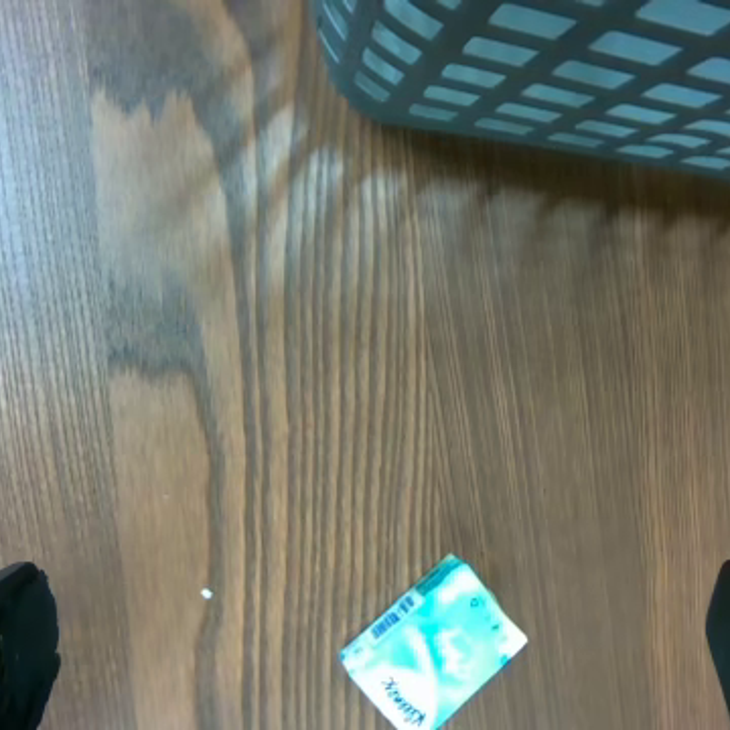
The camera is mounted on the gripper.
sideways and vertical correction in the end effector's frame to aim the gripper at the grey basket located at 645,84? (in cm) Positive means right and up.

(+9.0, +6.1)

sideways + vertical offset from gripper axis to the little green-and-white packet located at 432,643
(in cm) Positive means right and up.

(+2.4, -17.9)

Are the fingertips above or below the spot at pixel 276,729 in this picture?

above

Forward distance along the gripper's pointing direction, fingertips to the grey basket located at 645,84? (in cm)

17.3

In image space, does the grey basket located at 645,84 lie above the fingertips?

yes

